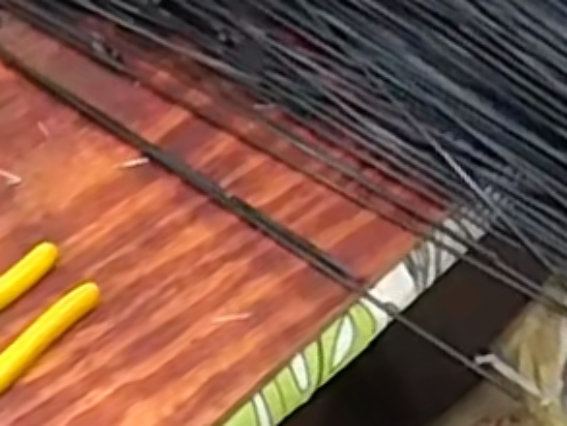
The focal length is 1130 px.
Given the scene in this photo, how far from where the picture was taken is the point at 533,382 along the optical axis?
0.704m

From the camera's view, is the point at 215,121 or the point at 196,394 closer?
the point at 196,394

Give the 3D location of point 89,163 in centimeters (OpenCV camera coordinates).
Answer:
(-9.7, -2.5, 56.3)

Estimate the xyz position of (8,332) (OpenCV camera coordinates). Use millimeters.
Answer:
(-123, 53, 499)

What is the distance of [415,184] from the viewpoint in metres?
0.580

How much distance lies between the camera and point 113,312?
0.514 meters

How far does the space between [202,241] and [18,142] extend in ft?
0.352

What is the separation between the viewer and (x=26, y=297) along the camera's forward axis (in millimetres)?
510

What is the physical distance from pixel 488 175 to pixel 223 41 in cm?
15.6

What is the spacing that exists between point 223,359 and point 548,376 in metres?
0.273

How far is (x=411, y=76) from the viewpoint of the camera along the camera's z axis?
0.605 metres

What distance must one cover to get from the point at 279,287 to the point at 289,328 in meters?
0.021

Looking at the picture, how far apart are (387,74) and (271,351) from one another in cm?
17.2

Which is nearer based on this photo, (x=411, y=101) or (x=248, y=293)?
(x=248, y=293)

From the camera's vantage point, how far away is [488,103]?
60.5cm

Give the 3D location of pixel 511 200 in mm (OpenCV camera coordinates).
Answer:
(115, -6, 583)

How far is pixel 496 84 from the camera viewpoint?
609 millimetres

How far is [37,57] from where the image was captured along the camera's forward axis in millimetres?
593

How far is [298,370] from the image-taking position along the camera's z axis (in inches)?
21.25

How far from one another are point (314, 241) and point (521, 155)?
0.123 metres
